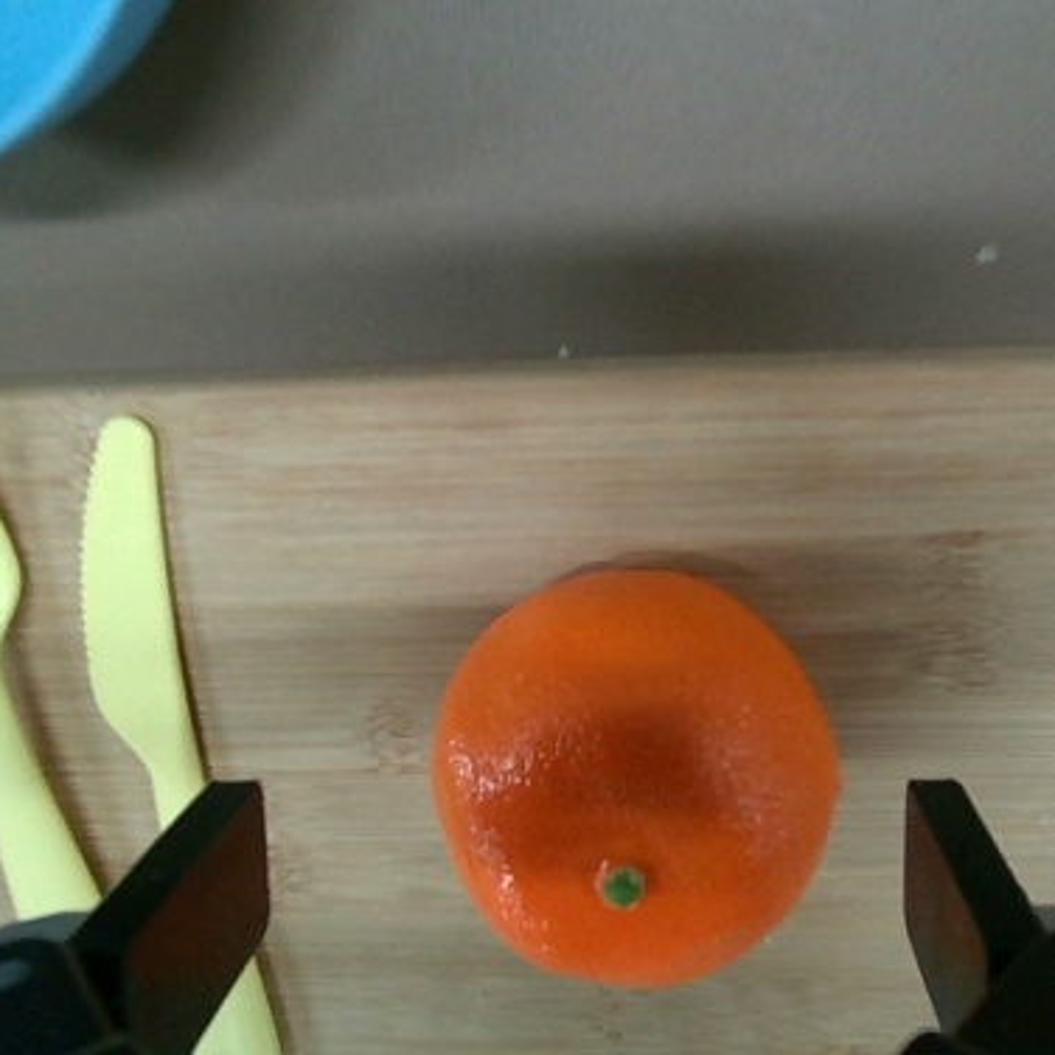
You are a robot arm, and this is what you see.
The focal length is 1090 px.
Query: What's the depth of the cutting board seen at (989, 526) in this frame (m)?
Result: 0.222
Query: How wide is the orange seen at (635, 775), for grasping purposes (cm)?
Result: 7.2
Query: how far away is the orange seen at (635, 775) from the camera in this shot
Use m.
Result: 0.182
